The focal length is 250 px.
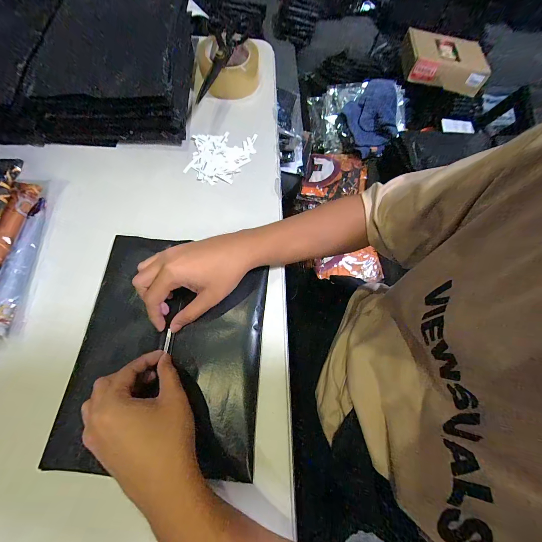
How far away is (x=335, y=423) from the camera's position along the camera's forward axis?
1.359ft

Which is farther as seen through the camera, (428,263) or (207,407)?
(428,263)

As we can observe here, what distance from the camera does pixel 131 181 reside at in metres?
0.418

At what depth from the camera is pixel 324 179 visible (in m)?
0.861

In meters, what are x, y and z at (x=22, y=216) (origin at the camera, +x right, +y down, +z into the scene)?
(-0.342, -0.075, 0.351)

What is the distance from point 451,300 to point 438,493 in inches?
7.38

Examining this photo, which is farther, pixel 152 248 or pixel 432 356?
pixel 152 248

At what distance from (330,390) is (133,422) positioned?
0.312 meters

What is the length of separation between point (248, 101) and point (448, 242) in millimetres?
432

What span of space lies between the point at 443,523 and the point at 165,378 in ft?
0.925

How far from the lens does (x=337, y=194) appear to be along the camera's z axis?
0.836 m

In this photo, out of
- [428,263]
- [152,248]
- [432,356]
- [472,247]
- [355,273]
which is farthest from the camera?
[355,273]

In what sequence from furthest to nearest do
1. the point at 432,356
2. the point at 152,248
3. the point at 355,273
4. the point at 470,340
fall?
the point at 355,273
the point at 152,248
the point at 432,356
the point at 470,340

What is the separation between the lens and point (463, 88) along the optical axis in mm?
905

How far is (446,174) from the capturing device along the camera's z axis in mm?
315

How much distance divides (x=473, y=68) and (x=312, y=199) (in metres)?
0.727

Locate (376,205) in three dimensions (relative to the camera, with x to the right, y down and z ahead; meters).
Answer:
(0.159, -0.099, 0.384)

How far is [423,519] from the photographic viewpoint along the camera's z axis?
235 mm

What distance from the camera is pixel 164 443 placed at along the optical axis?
0.719 feet

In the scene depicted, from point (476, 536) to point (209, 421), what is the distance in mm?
252

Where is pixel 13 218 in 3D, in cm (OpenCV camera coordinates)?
(-34.7, -7.0, 34.4)

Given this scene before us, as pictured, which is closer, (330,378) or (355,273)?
(330,378)

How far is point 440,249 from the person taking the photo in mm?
315
